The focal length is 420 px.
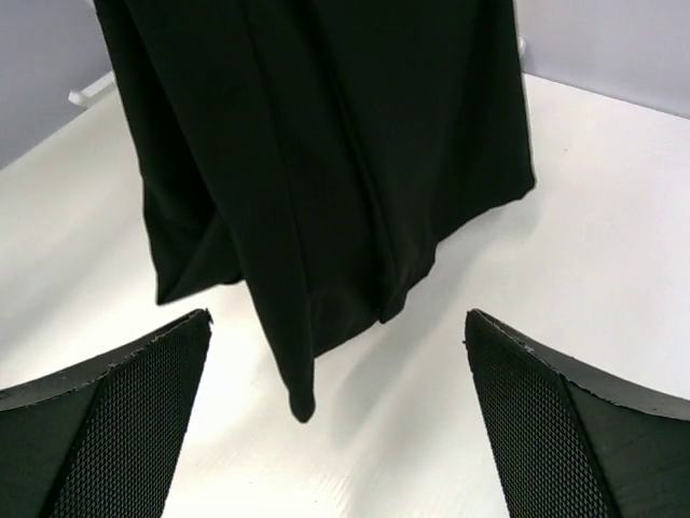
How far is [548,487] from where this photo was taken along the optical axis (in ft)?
0.300

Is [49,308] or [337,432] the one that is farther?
[49,308]

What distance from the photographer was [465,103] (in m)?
0.291

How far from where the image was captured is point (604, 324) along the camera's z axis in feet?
1.188

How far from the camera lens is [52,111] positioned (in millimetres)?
660

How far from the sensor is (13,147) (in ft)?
2.035

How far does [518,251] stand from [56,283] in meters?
0.492

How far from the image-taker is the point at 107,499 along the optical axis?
0.284ft

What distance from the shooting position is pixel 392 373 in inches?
14.21

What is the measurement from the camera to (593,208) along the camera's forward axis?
43.0cm

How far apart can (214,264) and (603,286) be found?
34.2 centimetres

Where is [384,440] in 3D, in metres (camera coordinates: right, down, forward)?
(0.031, 0.141, 0.332)

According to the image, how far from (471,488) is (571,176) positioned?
0.337 metres

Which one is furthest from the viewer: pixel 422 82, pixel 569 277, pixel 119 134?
pixel 119 134

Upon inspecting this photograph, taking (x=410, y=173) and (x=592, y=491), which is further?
(x=410, y=173)

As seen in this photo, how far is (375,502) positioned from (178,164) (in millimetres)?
270

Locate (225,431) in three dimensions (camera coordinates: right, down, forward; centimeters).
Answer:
(-10.0, 14.1, 35.2)

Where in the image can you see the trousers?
[314, 162]
